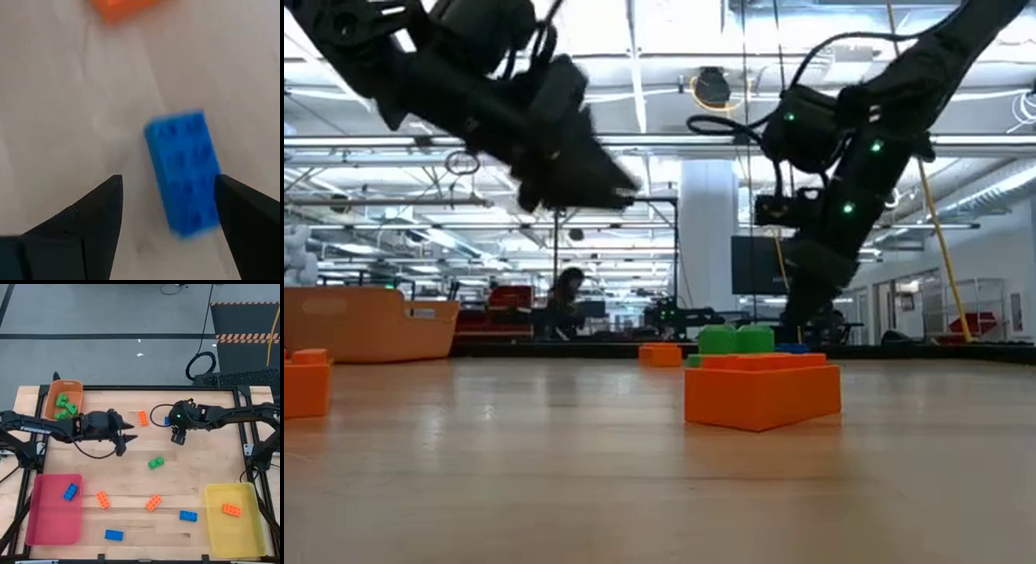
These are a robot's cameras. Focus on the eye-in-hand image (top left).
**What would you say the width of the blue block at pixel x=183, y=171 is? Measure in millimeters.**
Maybe 34 mm.

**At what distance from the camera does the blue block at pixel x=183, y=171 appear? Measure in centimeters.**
It's about 13.1 cm away.

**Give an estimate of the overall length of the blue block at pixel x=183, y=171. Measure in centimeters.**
Estimated 6.3 cm.

